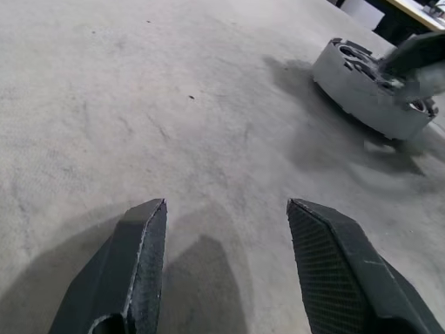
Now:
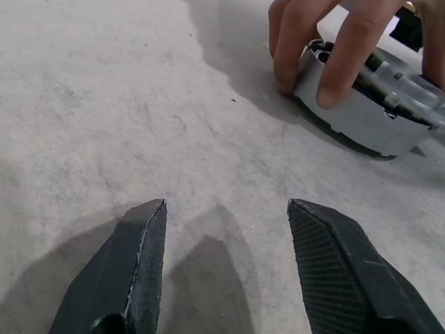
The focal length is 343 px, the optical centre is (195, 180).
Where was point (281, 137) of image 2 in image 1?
[245, 139]
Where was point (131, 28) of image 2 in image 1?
[78, 12]
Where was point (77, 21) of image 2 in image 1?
[9, 2]
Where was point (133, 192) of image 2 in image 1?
[59, 216]
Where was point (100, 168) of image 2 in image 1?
[18, 187]
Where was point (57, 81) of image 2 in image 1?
out of view
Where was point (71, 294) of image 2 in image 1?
on the gripper
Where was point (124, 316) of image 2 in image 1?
on the gripper
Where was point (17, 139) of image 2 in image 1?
out of view
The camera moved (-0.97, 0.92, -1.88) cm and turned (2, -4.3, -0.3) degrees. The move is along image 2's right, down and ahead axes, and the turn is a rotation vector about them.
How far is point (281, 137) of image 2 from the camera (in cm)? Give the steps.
In image 1: (245, 139)
Lens distortion: small
With the camera's turn undone = (245, 139) rotated by (-2, 4.3, 0.3) degrees = (272, 151)
Parallax in y = 151 - 137 = 14 px
Pixels from centre = 151 - 180 = -29 px
Depth = (focal length * move down - pixels from centre * move ahead) / parallax = (343 * 0.92 - (-29) * (-1.88)) / 14 = (315.56 - 54.52) / 14 = 261.04 / 14 = 18.6 cm
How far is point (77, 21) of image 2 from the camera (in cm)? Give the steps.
In image 1: (9, 2)
Lens distortion: small
With the camera's turn undone = (9, 2) rotated by (-2, 4.3, 0.3) degrees = (45, 22)
Parallax in x = 45 - 77 = -32 px
Pixels from centre = 45 - 195 = -150 px
Depth = (focal length * move right - pixels from centre * move ahead) / parallax = (343 * (-0.97) - (-150) * (-1.88)) / (-32) = (-332.71 - 282) / (-32) = -614.71 / (-32) = 19.2 cm
